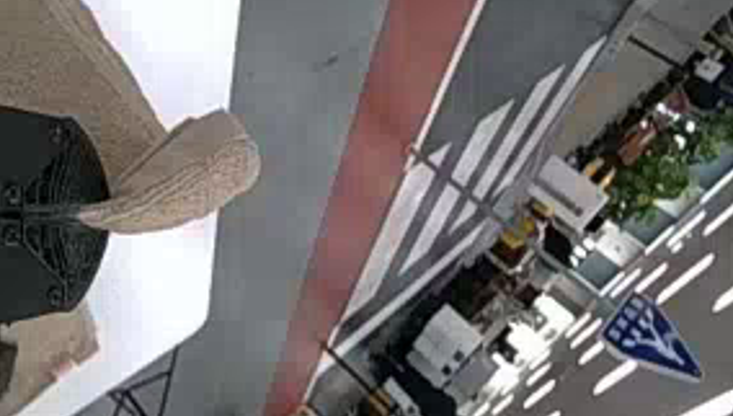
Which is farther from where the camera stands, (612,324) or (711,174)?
(711,174)

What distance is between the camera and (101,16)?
1.411ft

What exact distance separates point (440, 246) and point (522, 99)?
222.2 centimetres

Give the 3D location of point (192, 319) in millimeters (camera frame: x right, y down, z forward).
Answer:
(-291, 185, 901)

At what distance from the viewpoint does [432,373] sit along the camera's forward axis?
28.559ft

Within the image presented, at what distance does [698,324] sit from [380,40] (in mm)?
5822

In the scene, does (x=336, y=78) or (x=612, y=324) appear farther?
(x=612, y=324)

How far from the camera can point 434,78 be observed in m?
3.327

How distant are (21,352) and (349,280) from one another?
4.283 metres

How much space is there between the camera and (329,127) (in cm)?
268.6

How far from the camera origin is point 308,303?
4.370 meters

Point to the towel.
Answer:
(176, 179)

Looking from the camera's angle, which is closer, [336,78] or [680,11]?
[336,78]

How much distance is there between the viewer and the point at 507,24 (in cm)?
366.4

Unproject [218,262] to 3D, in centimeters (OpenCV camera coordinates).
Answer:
(-73.8, 26.9, 270.0)

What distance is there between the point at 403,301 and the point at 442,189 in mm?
2563

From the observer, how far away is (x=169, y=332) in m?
0.871

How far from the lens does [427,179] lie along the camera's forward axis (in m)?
4.594
